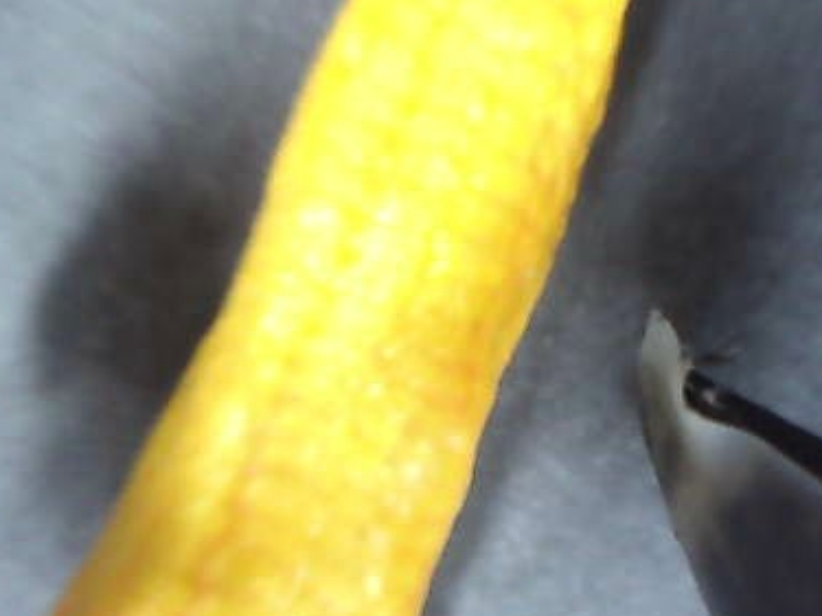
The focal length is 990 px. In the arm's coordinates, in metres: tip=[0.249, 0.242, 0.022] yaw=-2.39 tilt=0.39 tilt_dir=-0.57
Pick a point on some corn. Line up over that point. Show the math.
Corn: at (288, 507)
Where the gripper would land: (308, 378)
Offset right in the image ≈ 0.000 m
Offset up in the image ≈ -0.008 m
Image right, in the arm's axes = (cos(yaw), sin(yaw)) = (cos(-2.39), sin(-2.39)) = (-0.731, -0.683)
Image up, in the arm's axes = (-sin(yaw), cos(yaw)) = (0.683, -0.731)
Move = offset right × image right + offset up × image up = 0.000 × (-0.731, -0.683) + (-0.008) × (0.683, -0.731) = (-0.005, 0.006) m
New position = tip + move = (0.249, 0.242) + (-0.005, 0.006) = (0.244, 0.248) m
Distance to move = √((-0.005)² + 0.006²) = 0.008 m
Lined up to begin with (within 0.02 m)? 0.008 < 0.02, so yes
